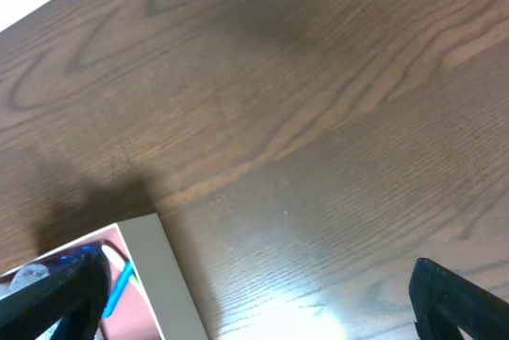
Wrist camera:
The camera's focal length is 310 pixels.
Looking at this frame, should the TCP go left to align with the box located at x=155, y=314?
yes

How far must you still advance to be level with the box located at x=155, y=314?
0.144m

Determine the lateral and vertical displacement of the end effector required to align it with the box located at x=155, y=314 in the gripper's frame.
0.104m to the left, 0.188m down

